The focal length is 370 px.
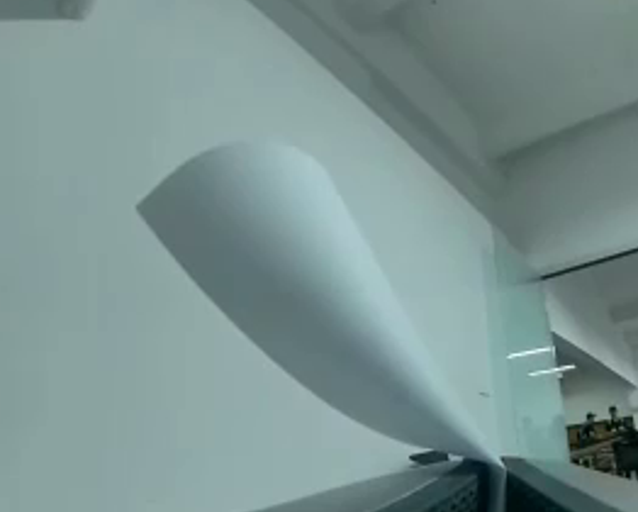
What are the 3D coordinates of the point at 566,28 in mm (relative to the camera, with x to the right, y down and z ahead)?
(1164, -1279, 1495)

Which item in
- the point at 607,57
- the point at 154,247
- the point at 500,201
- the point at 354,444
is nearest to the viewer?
the point at 154,247

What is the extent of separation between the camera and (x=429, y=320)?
1.354 m

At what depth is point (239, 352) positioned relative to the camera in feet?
2.912

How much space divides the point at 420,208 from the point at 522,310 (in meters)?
0.972

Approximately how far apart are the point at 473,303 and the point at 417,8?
1540 mm

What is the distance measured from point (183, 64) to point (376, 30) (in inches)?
46.05

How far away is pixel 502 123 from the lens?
2.119 meters

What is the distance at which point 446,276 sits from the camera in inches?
59.89

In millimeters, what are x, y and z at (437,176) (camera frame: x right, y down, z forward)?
(550, -399, 1737)

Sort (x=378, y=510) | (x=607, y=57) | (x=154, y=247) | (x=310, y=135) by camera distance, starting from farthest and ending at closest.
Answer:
(x=607, y=57) → (x=310, y=135) → (x=154, y=247) → (x=378, y=510)

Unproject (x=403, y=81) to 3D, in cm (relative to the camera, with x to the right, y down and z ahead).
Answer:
(37.0, -89.8, 180.4)

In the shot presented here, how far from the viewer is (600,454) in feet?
8.434

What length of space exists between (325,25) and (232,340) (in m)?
1.328

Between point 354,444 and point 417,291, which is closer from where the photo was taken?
point 354,444

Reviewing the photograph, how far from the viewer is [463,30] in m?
1.723

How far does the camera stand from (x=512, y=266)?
1.993m

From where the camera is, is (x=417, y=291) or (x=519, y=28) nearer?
(x=417, y=291)

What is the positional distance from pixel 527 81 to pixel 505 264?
112.2cm

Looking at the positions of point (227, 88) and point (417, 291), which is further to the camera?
point (417, 291)

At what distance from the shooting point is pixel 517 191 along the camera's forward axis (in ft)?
7.460

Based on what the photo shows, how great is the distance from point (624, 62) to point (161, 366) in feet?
8.158

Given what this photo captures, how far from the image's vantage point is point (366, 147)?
4.689 ft
